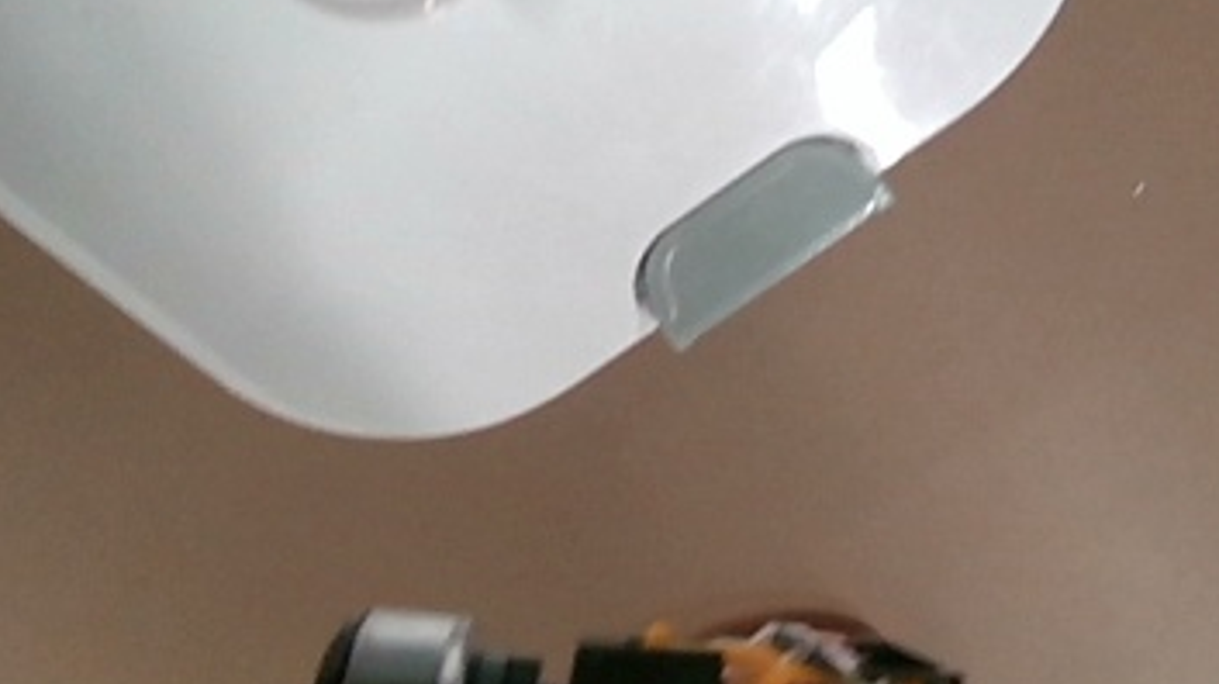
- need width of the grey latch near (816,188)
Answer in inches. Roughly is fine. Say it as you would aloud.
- one inch
